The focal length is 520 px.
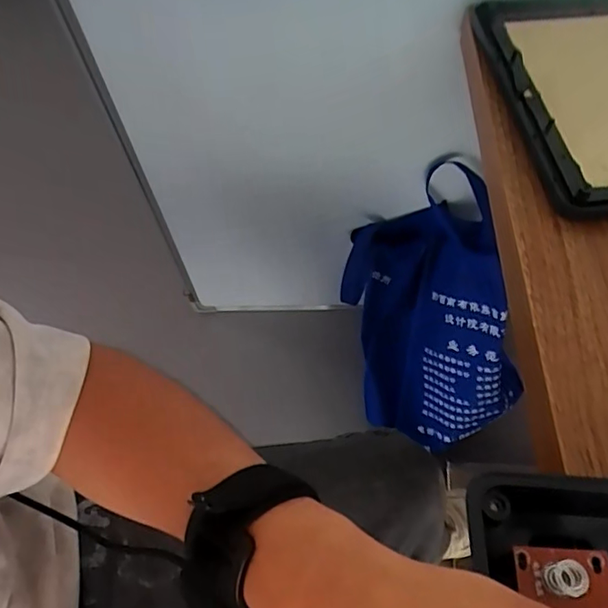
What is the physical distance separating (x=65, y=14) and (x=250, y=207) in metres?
0.367

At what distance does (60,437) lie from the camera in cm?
28.1

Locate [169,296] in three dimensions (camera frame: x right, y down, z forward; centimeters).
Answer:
(-31.1, -1.8, 120.2)

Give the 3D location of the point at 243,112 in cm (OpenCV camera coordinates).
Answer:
(-6.2, -19.7, 53.6)

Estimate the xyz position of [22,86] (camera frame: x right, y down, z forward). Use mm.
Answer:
(-473, -367, 876)

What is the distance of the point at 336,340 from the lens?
121.1cm

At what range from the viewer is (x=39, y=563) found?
14.48 inches

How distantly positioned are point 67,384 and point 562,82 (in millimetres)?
454

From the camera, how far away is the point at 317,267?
3.464 ft

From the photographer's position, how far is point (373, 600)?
0.622 ft

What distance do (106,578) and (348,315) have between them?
858mm

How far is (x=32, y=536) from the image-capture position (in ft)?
1.251

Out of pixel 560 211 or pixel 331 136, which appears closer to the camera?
pixel 560 211

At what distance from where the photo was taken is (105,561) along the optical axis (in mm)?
397

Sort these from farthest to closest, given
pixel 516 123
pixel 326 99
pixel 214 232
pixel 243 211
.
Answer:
1. pixel 214 232
2. pixel 243 211
3. pixel 326 99
4. pixel 516 123

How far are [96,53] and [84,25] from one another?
3.7 cm

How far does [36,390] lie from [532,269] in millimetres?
313

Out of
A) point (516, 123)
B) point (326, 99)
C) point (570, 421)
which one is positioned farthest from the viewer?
point (326, 99)

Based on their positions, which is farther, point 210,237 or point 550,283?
point 210,237

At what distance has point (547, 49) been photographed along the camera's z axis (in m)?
0.463

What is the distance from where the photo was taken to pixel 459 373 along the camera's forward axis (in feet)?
2.868

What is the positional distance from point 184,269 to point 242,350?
0.831 ft
